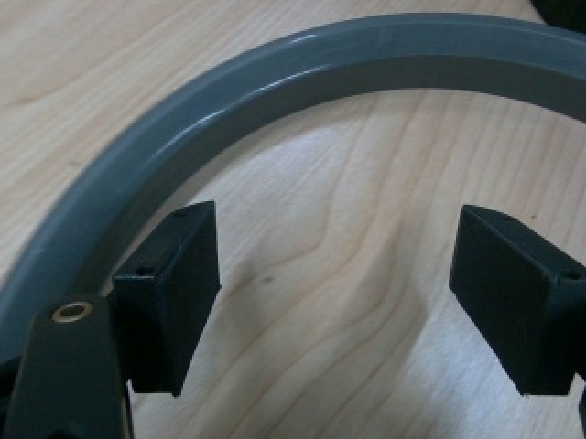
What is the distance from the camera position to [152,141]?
108 mm

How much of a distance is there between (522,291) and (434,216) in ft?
0.182

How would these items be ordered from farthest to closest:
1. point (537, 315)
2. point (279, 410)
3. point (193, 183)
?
point (193, 183), point (279, 410), point (537, 315)

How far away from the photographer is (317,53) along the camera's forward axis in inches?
4.72

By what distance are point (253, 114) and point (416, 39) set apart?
2.21 inches

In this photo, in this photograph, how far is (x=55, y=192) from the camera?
0.125 m

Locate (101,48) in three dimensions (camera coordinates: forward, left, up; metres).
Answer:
(0.145, 0.069, 0.062)

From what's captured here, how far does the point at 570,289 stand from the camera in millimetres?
64

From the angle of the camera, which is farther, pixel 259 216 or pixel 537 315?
pixel 259 216

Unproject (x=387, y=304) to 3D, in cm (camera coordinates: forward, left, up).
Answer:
(11.6, -2.8, -2.5)

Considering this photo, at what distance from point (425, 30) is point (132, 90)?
0.099m

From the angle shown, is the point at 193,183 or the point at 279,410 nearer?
the point at 279,410

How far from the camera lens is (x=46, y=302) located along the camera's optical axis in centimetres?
9.5

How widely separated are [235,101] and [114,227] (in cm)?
4.8

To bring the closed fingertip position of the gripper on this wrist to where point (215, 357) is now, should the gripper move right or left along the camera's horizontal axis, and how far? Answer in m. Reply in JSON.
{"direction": "left", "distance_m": 0.033}

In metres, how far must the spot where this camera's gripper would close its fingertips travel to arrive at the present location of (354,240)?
0.011

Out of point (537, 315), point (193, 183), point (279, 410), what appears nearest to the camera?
point (537, 315)

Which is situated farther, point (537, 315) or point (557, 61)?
point (557, 61)

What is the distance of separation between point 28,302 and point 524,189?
14.5 cm

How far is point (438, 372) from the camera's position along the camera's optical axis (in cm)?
11.0

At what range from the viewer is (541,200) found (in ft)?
0.420

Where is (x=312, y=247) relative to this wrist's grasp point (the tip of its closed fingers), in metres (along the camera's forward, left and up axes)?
(0.008, 0.006, -0.001)

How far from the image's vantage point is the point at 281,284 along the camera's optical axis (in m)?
0.117

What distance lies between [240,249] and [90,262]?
4.0cm

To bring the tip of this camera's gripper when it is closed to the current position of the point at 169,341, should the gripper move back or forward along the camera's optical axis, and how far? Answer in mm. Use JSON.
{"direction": "back", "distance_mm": 46}

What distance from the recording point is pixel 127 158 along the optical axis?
10.5 cm

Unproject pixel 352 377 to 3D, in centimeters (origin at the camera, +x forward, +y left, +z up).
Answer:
(10.9, -1.6, -4.4)
